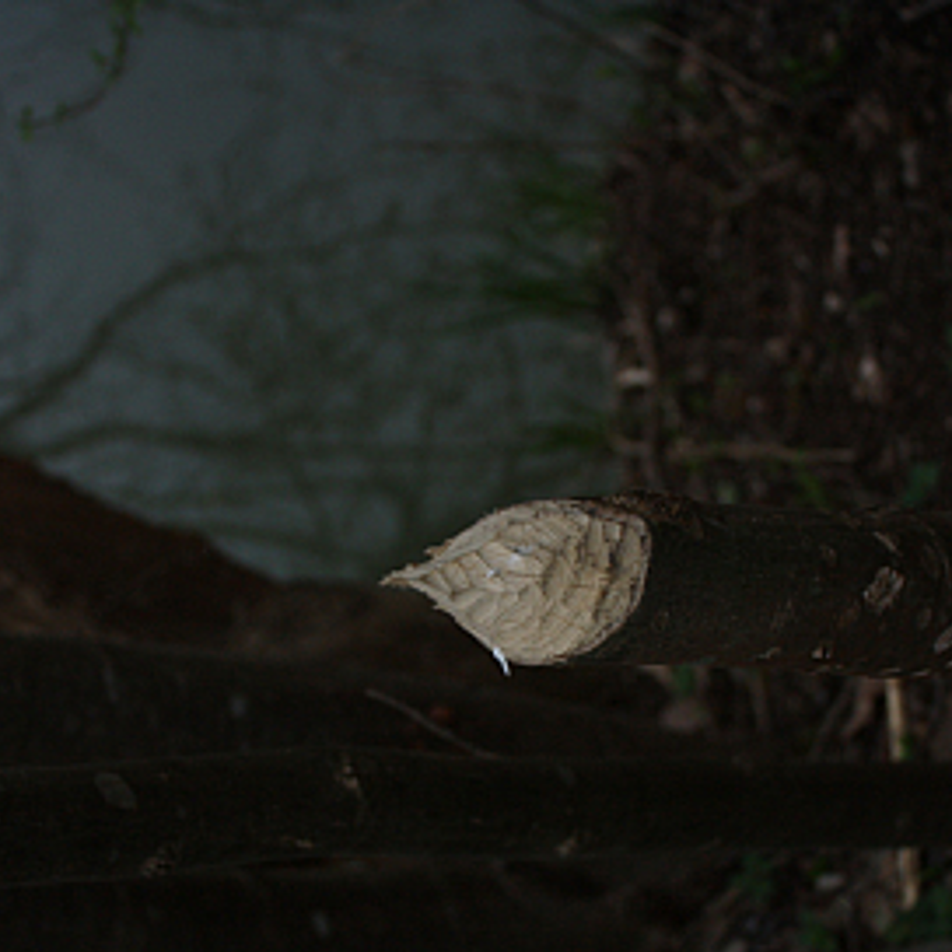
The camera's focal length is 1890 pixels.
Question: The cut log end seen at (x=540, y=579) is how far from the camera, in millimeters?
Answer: 810 mm

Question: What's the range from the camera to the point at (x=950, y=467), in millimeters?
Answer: 1415 mm

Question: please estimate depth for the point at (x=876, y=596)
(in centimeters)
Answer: 87.4 cm

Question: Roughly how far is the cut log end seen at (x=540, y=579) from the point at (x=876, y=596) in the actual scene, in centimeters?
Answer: 16.9 cm

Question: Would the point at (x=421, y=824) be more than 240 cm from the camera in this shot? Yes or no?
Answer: no

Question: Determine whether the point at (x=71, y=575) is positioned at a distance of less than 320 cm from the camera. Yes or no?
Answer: yes

